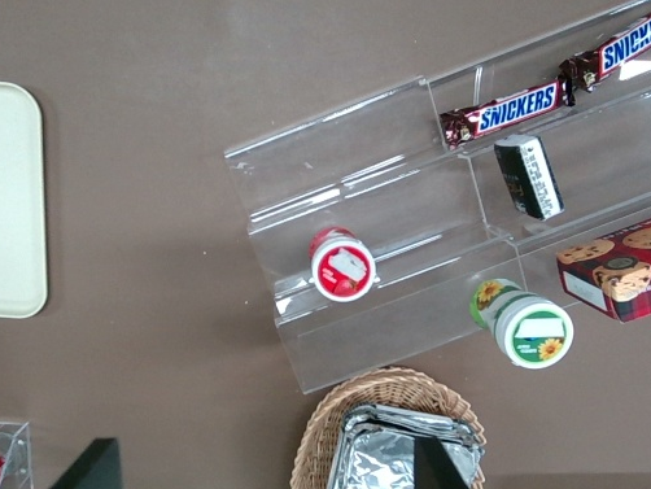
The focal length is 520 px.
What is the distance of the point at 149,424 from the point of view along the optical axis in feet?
2.048

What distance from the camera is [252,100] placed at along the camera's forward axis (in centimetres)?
55.5

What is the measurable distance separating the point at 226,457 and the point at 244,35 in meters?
0.498

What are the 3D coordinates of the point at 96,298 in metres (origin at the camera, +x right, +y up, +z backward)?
(-0.268, -0.064, -0.590)

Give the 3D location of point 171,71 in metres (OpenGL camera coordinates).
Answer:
(-0.162, 0.182, -0.546)

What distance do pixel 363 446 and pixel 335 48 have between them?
42.5cm

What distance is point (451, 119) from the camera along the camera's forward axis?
52.2 cm

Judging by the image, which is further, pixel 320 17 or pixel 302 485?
pixel 302 485

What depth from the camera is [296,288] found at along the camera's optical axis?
0.587 meters

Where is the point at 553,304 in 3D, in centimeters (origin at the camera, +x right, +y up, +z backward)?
(15.8, -4.2, -36.4)

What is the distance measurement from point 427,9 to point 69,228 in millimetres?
454

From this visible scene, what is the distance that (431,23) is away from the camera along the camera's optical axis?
55.3 cm

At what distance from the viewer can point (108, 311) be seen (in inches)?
23.41

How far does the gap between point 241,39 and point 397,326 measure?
0.334 metres

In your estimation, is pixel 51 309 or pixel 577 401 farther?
pixel 577 401

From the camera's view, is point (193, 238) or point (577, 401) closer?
point (193, 238)

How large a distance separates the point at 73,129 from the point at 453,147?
1.324 feet

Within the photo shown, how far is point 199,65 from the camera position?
1.789 ft

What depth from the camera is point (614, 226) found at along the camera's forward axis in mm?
580

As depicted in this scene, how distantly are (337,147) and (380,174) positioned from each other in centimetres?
5.6

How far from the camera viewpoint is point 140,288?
591mm
